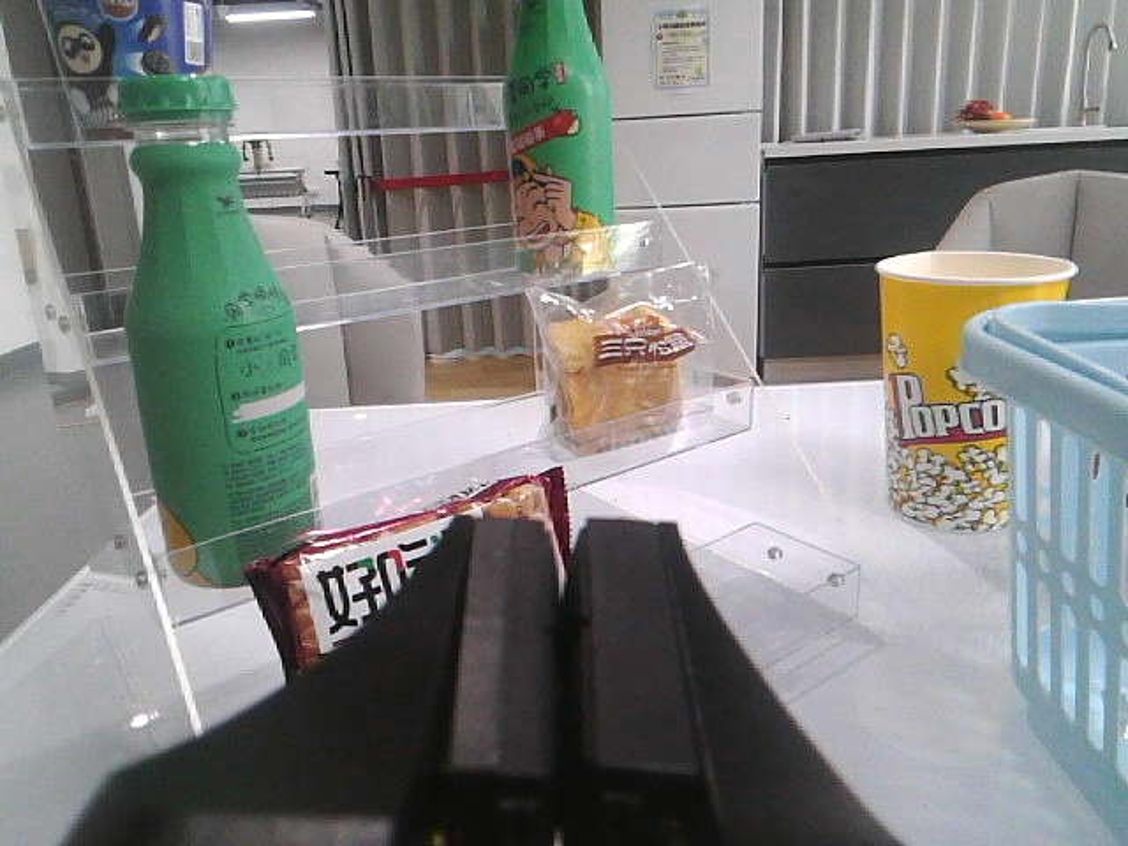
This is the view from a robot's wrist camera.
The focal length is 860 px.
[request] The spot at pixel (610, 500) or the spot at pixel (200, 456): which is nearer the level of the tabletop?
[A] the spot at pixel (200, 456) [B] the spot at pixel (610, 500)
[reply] [B] the spot at pixel (610, 500)
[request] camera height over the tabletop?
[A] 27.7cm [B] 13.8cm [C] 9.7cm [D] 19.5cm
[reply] [A] 27.7cm
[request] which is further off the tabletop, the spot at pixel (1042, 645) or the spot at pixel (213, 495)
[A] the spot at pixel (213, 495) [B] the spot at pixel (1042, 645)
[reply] [A] the spot at pixel (213, 495)
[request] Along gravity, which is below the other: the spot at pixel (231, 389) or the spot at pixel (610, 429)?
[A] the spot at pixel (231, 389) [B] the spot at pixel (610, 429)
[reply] [B] the spot at pixel (610, 429)
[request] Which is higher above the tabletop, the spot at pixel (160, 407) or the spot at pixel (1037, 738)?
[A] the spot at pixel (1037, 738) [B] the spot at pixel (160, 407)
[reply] [B] the spot at pixel (160, 407)
